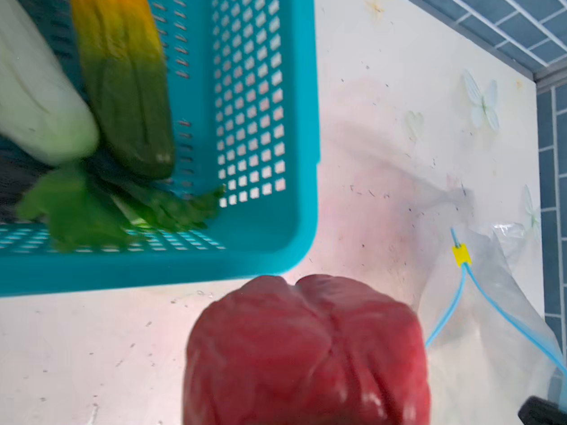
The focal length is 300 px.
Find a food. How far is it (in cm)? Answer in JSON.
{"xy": [305, 367], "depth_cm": 6.3}
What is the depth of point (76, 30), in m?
0.18
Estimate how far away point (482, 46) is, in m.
0.54
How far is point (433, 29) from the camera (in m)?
0.43
